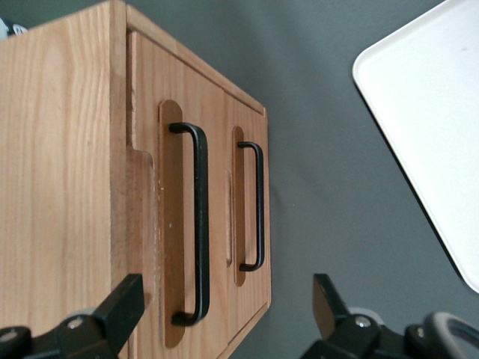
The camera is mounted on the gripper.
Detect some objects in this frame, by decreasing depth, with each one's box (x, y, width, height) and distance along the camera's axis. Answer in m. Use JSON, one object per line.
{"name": "white tray", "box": [353, 0, 126, 292], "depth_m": 0.401}
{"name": "wooden cabinet", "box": [0, 1, 271, 357], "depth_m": 0.189}

